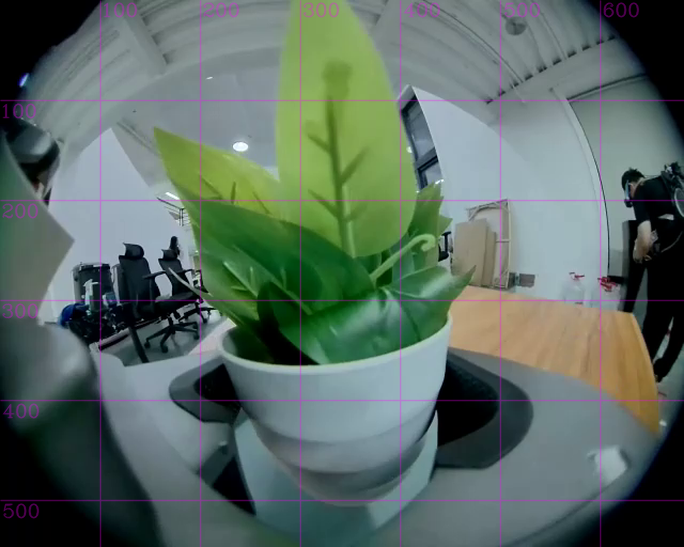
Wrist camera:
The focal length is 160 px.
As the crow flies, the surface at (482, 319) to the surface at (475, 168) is 2.92 meters.
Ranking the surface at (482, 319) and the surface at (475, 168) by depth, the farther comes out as the surface at (475, 168).
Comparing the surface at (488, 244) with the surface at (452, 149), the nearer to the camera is the surface at (488, 244).
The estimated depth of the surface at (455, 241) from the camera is 2.39 meters.
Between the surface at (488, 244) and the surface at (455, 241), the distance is 0.61 meters.
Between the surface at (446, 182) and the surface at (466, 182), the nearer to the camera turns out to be the surface at (466, 182).
